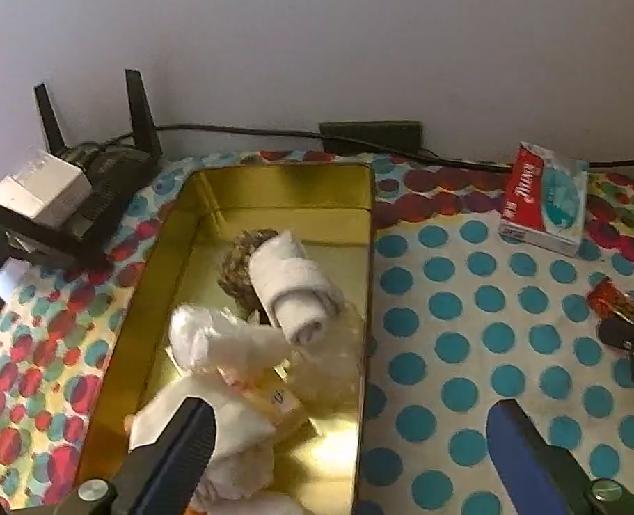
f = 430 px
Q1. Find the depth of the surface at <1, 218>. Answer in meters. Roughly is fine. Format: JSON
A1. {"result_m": 0.25}

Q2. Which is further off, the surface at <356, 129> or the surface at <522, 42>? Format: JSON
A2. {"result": "surface at <356, 129>"}

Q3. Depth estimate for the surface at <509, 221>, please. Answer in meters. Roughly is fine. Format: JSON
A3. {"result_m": 0.31}

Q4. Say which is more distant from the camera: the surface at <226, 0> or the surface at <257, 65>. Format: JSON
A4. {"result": "surface at <257, 65>"}

